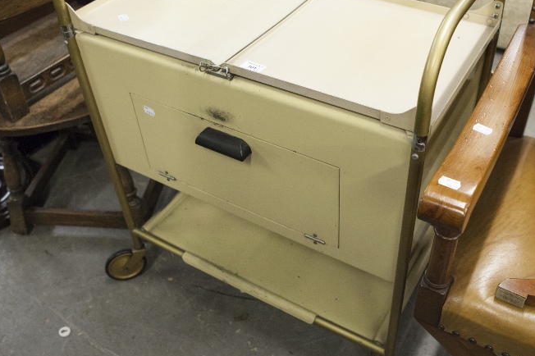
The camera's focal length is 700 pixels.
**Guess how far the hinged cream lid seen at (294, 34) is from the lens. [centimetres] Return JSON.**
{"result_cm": 113.8}

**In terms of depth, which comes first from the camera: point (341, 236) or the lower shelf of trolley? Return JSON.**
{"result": "point (341, 236)"}

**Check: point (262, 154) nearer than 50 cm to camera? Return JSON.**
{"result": false}

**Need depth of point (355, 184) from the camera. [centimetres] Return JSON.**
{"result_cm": 103.6}

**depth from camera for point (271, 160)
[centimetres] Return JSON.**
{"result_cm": 110.1}

